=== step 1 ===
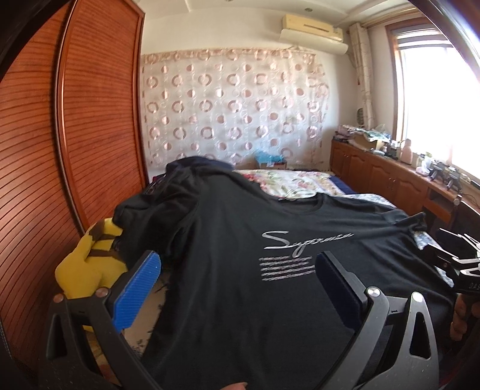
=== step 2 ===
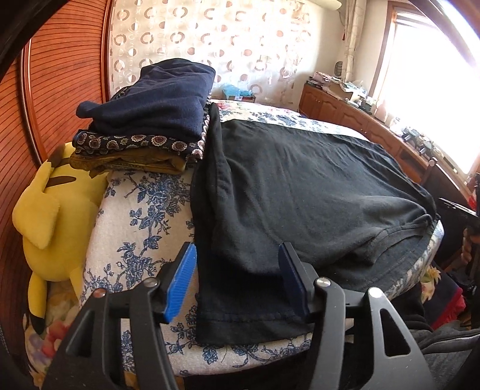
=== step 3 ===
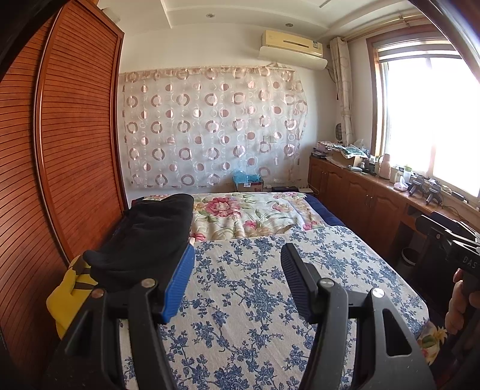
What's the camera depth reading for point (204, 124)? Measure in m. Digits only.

1.894

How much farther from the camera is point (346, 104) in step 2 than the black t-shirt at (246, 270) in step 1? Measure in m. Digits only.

1.108

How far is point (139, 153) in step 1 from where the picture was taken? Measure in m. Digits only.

1.119

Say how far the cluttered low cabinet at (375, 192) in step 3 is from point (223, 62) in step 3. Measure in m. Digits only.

2.030

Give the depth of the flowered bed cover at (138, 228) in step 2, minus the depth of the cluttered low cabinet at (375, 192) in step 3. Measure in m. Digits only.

-1.087

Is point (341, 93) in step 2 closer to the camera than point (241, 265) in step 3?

no

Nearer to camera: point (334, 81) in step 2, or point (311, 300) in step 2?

point (311, 300) in step 2

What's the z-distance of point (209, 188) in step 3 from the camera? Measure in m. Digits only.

2.170

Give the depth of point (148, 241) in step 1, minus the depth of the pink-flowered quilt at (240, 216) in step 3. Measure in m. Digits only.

-0.959

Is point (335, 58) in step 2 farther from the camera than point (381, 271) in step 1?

yes

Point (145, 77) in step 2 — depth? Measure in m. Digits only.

0.253

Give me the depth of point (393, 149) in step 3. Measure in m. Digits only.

1.384

